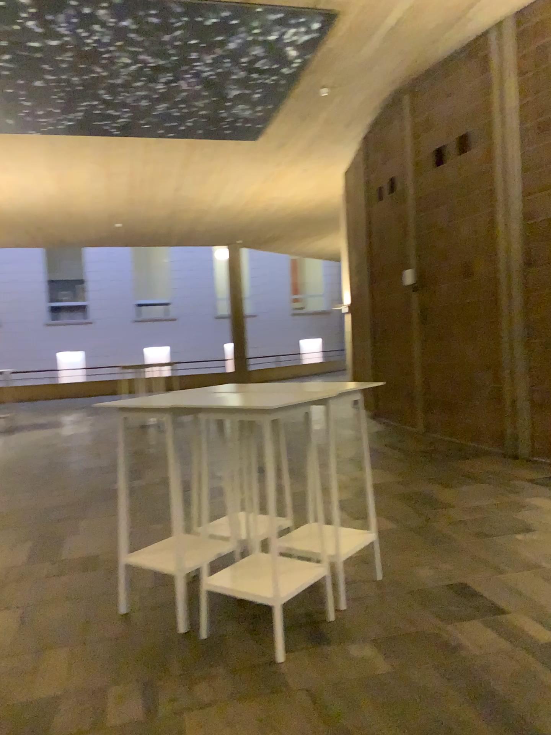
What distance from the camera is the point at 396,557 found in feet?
13.1

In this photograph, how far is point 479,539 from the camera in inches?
164

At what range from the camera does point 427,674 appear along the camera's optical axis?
2594 mm

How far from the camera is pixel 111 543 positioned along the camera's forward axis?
4461 mm

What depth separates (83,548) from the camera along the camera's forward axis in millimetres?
4379

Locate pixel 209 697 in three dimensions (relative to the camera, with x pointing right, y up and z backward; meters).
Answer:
(-0.27, -1.40, -2.53)

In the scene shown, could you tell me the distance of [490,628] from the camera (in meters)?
2.95

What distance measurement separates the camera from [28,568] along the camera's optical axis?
4109 millimetres

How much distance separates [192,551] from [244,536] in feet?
1.28

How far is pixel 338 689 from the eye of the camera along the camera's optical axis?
8.31 feet

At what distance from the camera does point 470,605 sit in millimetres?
3205

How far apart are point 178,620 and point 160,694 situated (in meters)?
0.62

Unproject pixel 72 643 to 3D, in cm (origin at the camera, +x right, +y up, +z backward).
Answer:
(-102, -142, -306)

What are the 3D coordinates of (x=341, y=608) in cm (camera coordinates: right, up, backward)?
(36, -133, -325)
